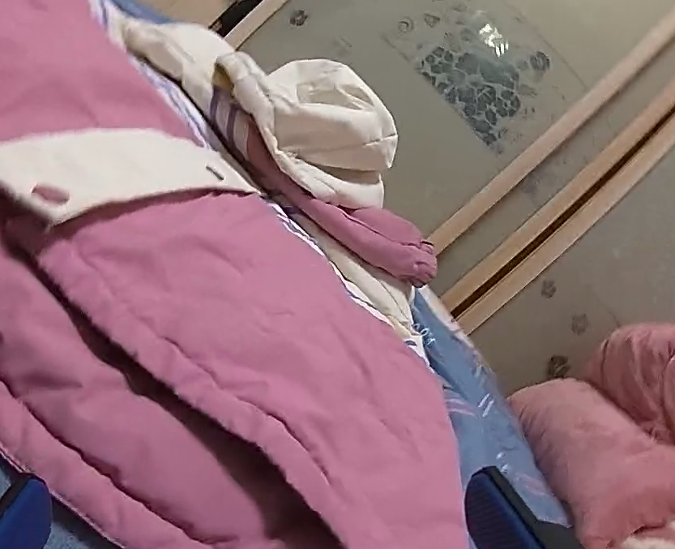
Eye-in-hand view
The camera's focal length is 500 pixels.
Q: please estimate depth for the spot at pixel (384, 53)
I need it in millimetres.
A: 1251
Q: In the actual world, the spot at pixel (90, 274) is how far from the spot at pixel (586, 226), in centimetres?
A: 135.8
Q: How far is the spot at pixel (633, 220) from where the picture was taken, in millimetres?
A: 1248
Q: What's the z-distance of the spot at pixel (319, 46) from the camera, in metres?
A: 1.262
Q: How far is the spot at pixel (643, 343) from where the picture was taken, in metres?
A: 0.895
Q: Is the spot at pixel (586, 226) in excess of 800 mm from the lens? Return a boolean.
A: True
